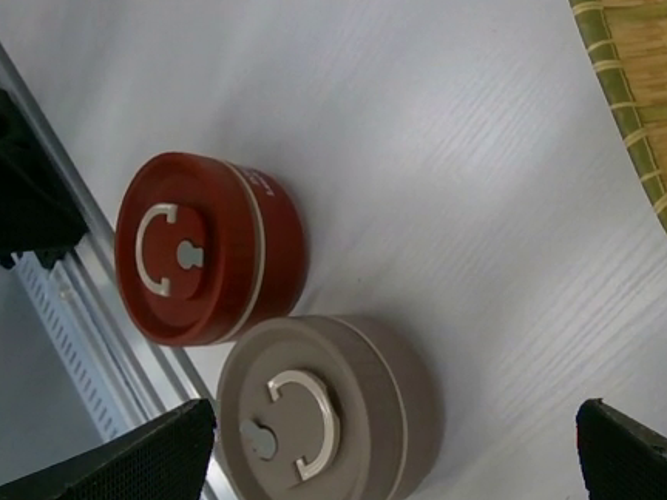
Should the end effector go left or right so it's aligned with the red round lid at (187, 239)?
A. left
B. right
A

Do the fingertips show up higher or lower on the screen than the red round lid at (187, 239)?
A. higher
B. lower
B

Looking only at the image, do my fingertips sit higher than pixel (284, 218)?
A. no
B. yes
A

